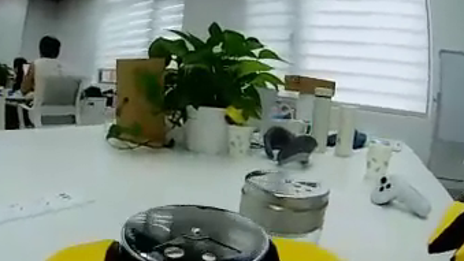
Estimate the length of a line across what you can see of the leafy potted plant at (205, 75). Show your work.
Actual size ≈ 31.1 cm
Edge pixels: (167, 38), (248, 116)
Size in pixels = sqrt((248 - 167)^2 + (116 - 38)^2) = 112 px
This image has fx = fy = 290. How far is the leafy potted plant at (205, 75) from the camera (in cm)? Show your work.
Distance = focal length * actual size / size in pixels = 290 * 31.1 / 112 = 80.5 cm
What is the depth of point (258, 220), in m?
0.15
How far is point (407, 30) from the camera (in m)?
1.69
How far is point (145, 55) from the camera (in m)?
3.47
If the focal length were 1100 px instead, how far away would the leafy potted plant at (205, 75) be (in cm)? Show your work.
Distance = focal length * actual size / size in pixels = 1100 * 31.1 / 112 = 305.4 cm
